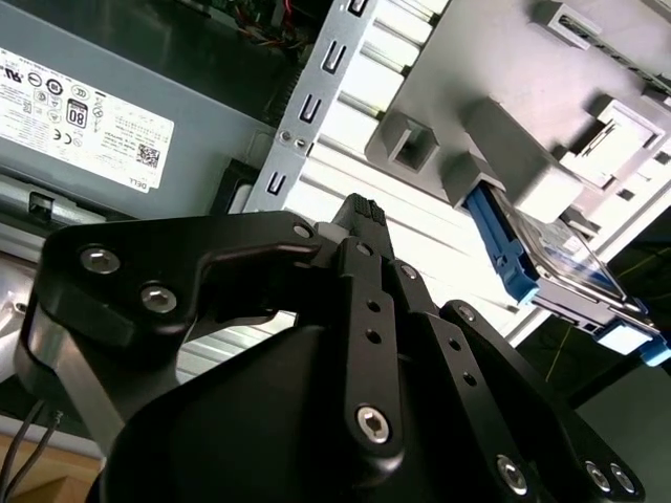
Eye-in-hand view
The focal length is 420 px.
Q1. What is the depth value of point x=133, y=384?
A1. It's roughly 0.068 m from the lens.

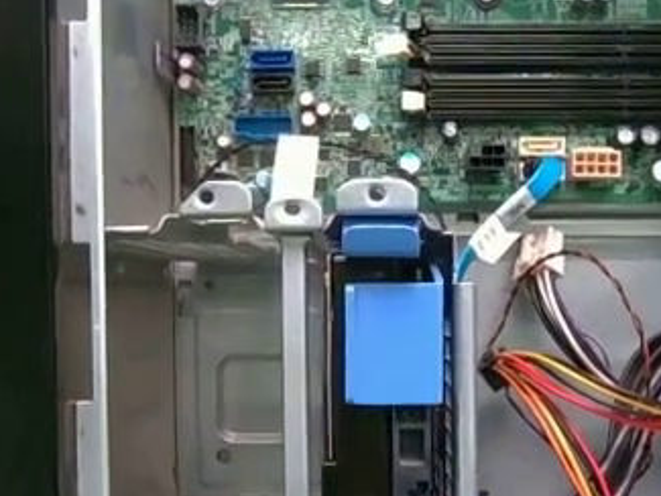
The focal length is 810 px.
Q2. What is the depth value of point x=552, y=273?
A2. It's roughly 0.305 m from the lens.

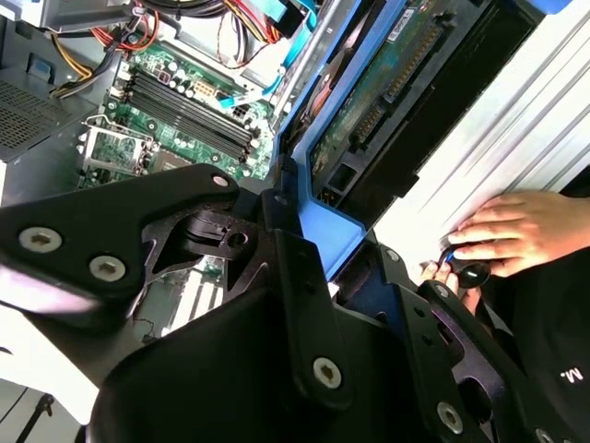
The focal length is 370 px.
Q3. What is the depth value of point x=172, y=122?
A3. It's roughly 0.387 m from the lens.

